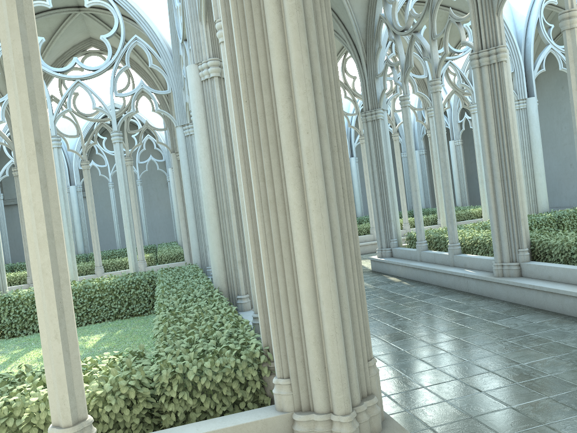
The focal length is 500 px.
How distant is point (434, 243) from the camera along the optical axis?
11284 millimetres

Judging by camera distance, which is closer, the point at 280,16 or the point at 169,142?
the point at 280,16

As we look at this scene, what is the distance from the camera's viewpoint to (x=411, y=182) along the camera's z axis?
11.2m

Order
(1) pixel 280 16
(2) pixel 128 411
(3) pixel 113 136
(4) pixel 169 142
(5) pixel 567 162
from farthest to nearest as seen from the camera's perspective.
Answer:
(5) pixel 567 162
(4) pixel 169 142
(3) pixel 113 136
(2) pixel 128 411
(1) pixel 280 16

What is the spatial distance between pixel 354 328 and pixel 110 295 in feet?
25.8

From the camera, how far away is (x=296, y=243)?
3237 millimetres

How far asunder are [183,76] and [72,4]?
4622 millimetres

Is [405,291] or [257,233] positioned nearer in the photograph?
[257,233]

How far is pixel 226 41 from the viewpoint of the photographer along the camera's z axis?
3723mm

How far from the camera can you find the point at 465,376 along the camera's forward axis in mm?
5091

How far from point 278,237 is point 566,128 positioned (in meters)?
23.4

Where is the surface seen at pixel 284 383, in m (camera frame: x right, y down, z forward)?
(-0.03, 1.11, 3.33)

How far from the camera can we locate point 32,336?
9.53 meters

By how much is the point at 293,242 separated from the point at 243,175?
0.78 metres

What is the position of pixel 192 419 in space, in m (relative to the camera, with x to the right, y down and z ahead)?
(-0.68, 1.44, 3.54)

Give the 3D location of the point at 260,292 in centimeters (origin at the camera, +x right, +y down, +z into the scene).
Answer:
(-21, 57, 375)

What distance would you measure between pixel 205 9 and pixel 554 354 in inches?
237

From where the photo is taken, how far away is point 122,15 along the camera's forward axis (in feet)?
40.7

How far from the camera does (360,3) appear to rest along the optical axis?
1195 centimetres

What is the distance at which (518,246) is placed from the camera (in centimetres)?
809

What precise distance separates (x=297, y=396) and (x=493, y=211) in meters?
6.06

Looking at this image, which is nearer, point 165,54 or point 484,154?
point 484,154

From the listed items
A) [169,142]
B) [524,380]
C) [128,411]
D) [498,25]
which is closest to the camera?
[128,411]
